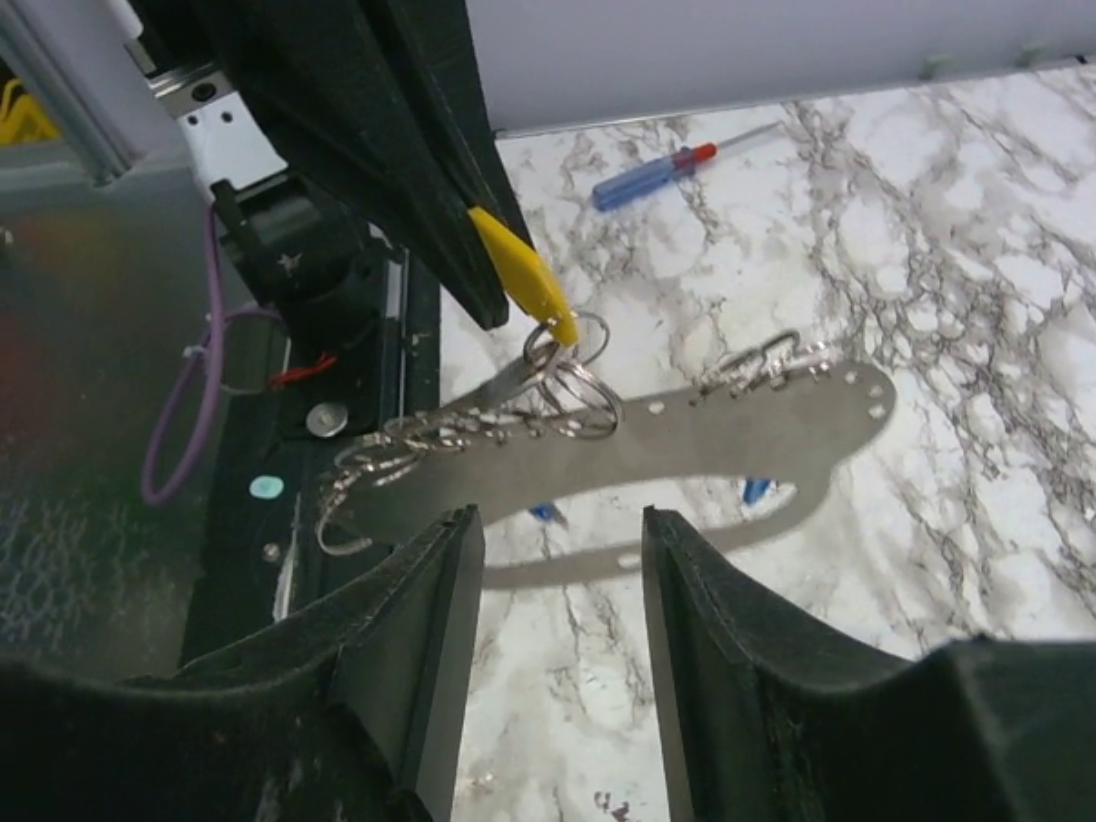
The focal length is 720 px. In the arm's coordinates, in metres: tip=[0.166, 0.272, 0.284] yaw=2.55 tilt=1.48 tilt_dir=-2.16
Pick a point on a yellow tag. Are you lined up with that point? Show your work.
Yellow tag: at (528, 279)
Going straight down, the gripper lands at: (602, 771)
Gap right in the picture ≈ -0.005 m
Gap up in the picture ≈ 0.044 m
Picture right, in the arm's axes = (cos(yaw), sin(yaw)) = (cos(2.55), sin(2.55)) = (-0.830, 0.558)
Picture up, in the arm's axes = (-sin(yaw), cos(yaw)) = (-0.558, -0.830)
Move = gap right * picture right + gap up * picture up = -0.005 * (-0.830, 0.558) + 0.044 * (-0.558, -0.830) = (-0.020, -0.039) m
Target = tip + move = (0.166, 0.272) + (-0.020, -0.039) = (0.146, 0.233) m
Distance to move = sqrt((-0.020)^2 + (-0.039)^2) = 0.044 m
Lined up (within 0.02 m)? 0.044 >= 0.02, so no
